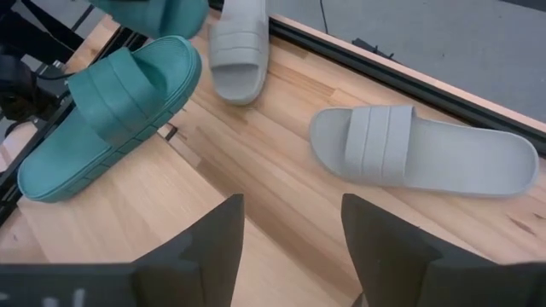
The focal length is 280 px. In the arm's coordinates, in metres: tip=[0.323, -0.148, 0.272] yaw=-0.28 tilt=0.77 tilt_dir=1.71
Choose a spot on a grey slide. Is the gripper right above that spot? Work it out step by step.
Grey slide: pixel (381, 147)
Spot straight below the gripper: (357, 236)
Error right in the picture ≈ 0.041 m
Error up in the picture ≈ 0.097 m
Picture right, in the arm's axes = (cos(yaw), sin(yaw)) = (cos(-0.28), sin(-0.28)) = (0.961, -0.276)
Picture up, in the arm's axes = (-sin(yaw), cos(yaw)) = (0.276, 0.961)
Move = error right × picture right + error up × picture up = 0.041 × (0.961, -0.276) + 0.097 × (0.276, 0.961) = (0.066, 0.082) m
Goal = tip + move = (0.323, -0.148) + (0.066, 0.082) = (0.389, -0.066) m
Distance to move = √(0.066² + 0.082²) = 0.105 m
Lined up (within 0.02 m)? 0.105 ≥ 0.02, so no
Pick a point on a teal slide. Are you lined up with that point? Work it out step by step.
Teal slide: pixel (133, 89)
Spot straight below the gripper: (357, 236)
Error right in the picture ≈ -0.186 m
Error up in the picture ≈ 0.135 m
Picture right, in the arm's axes = (cos(yaw), sin(yaw)) = (cos(-0.28), sin(-0.28)) = (0.961, -0.276)
Picture up, in the arm's axes = (-sin(yaw), cos(yaw)) = (0.276, 0.961)
Move = error right × picture right + error up × picture up = -0.186 × (0.961, -0.276) + 0.135 × (0.276, 0.961) = (-0.141, 0.181) m
Goal = tip + move = (0.323, -0.148) + (-0.141, 0.181) = (0.182, 0.033) m
Distance to move = √((-0.141)² + 0.181²) = 0.229 m
Lined up (within 0.02 m)? 0.229 ≥ 0.02, so no
